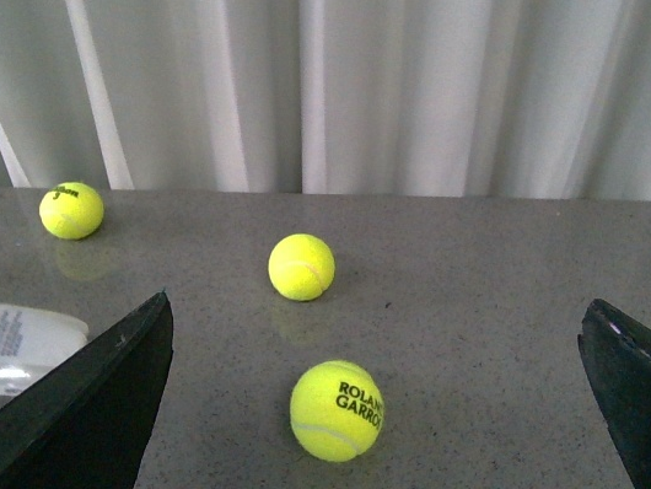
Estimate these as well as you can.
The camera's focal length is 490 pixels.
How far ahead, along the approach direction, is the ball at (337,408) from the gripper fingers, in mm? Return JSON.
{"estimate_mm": 140}
